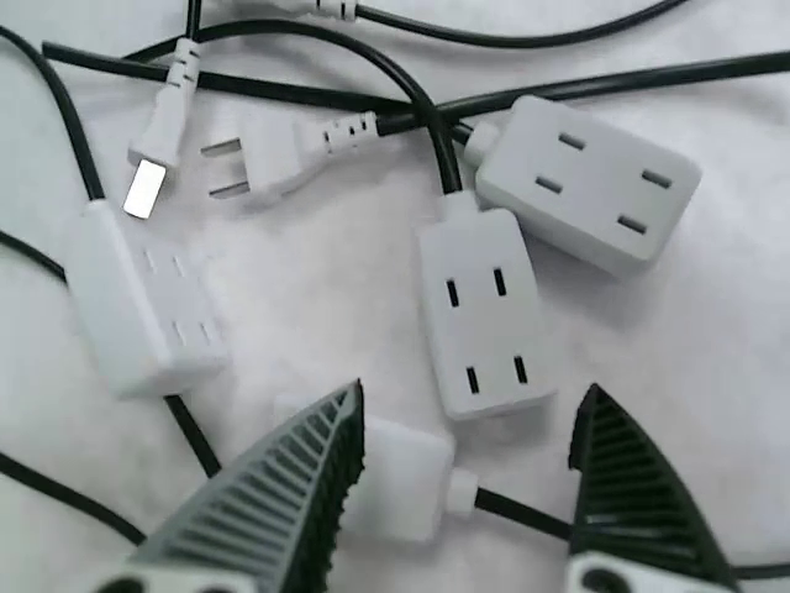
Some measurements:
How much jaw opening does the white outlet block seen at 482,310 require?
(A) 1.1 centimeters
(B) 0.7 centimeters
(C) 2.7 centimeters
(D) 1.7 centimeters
C
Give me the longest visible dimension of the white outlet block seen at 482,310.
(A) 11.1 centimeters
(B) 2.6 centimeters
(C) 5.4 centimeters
C
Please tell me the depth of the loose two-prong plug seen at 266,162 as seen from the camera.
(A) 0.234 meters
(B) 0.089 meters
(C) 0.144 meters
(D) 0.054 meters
C
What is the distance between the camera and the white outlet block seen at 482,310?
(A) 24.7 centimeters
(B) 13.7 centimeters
B
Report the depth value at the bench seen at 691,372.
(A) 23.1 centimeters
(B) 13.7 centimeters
B
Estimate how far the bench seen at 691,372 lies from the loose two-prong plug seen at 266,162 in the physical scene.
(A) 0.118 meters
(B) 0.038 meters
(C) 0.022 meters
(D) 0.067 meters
A
